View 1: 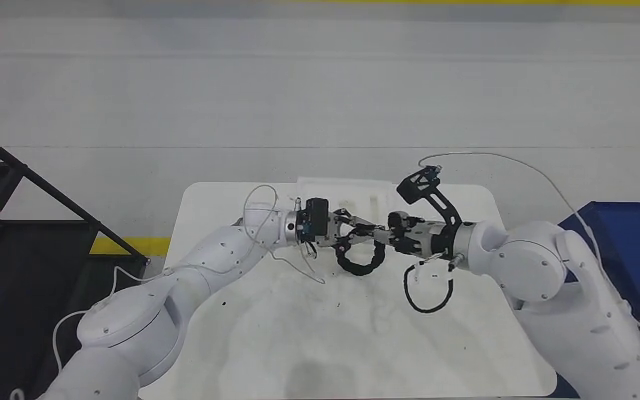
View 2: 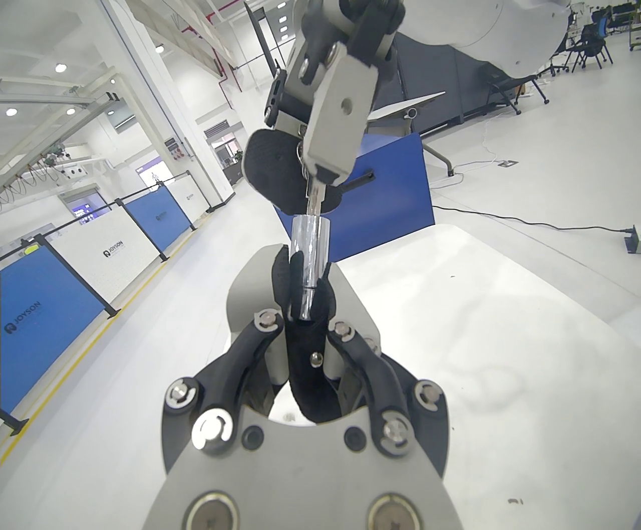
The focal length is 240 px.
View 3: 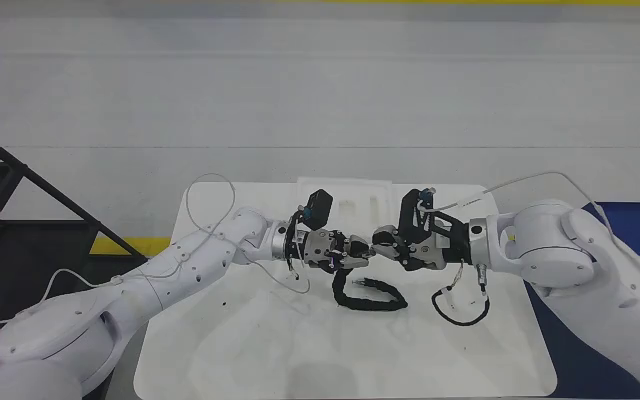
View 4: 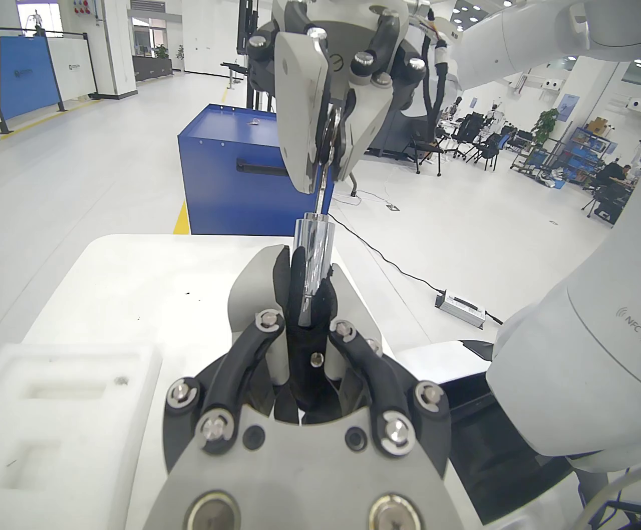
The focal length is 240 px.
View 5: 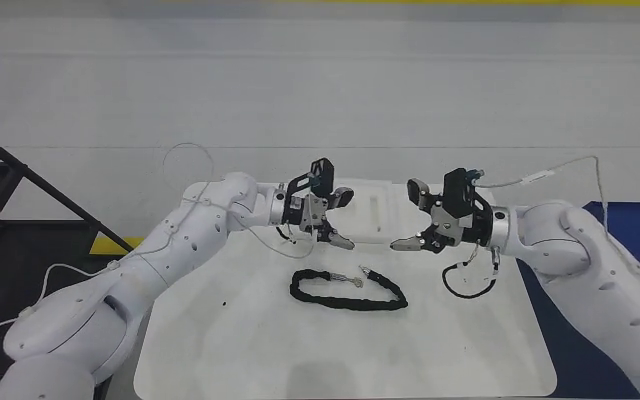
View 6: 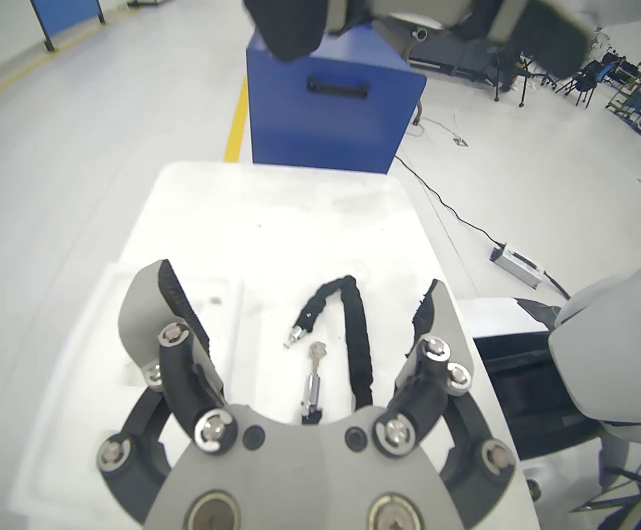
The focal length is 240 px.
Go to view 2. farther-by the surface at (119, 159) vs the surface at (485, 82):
7.1 feet
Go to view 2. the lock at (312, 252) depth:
0.4 feet
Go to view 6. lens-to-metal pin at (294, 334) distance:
1.2 feet
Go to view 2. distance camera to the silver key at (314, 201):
0.4 feet
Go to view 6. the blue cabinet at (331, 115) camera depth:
1.9 feet
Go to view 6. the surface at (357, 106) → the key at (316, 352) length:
1.8 feet
